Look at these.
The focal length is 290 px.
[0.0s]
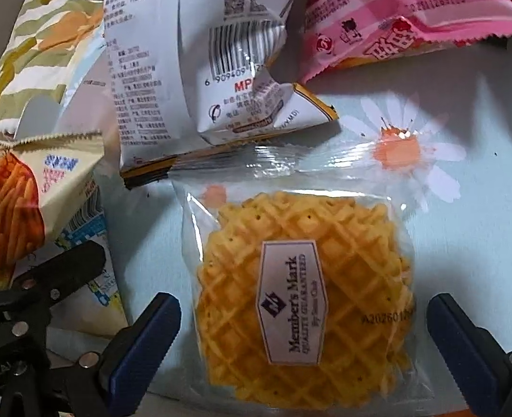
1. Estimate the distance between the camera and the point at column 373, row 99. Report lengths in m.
0.144 metres
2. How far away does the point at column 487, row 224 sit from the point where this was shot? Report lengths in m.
0.110 metres
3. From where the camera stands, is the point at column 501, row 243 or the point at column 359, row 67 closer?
the point at column 501, row 243
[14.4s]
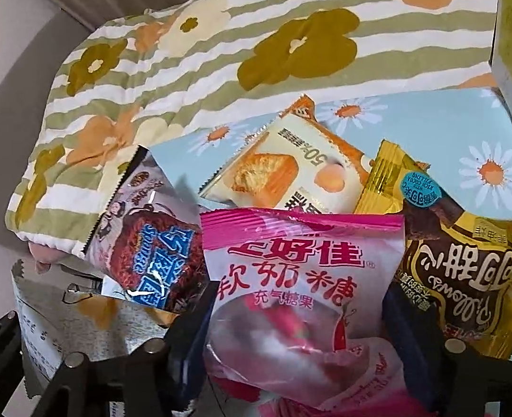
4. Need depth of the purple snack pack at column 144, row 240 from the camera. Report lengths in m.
0.190 metres
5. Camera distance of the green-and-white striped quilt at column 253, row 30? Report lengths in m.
0.660 metres
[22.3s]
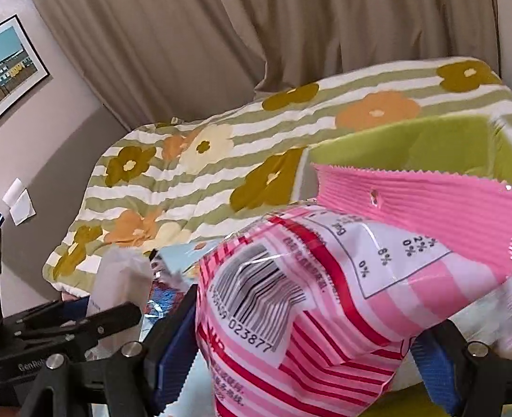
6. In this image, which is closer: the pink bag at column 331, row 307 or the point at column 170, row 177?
the pink bag at column 331, row 307
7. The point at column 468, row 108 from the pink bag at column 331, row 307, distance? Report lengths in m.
0.917 metres
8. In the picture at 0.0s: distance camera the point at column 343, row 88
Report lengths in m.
0.151 metres
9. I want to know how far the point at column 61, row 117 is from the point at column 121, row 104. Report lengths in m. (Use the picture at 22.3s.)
0.412 metres
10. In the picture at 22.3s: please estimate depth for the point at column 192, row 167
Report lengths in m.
1.181 metres
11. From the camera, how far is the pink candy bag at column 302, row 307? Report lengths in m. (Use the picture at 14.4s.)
0.094 metres
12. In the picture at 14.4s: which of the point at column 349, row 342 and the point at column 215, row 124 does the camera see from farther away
the point at column 215, row 124
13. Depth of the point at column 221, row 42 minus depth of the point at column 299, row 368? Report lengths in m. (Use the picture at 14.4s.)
0.608 metres
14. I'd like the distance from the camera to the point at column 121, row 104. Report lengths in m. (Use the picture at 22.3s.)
1.624 metres
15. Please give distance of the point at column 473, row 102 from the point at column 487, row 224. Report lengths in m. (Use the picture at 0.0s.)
0.073 metres
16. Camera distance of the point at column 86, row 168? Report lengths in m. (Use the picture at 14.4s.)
0.680 metres
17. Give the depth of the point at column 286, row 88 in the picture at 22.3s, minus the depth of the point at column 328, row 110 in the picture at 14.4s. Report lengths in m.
1.142 metres
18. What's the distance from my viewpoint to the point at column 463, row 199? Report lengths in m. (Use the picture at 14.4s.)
0.151 metres
